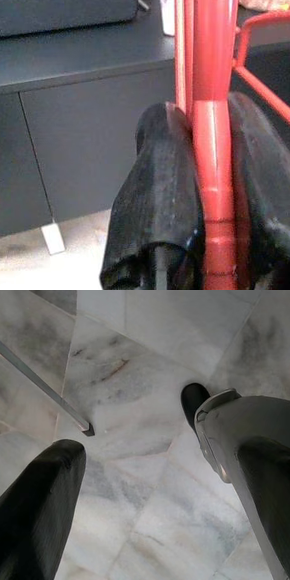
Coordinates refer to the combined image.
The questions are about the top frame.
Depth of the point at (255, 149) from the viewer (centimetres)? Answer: 6.9 centimetres
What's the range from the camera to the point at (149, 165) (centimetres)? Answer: 6.8 centimetres
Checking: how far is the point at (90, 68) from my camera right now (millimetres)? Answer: 533 millimetres
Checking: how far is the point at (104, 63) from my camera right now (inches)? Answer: 21.5 inches
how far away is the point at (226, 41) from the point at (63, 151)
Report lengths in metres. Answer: 0.567 metres
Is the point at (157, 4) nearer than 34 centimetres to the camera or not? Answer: No
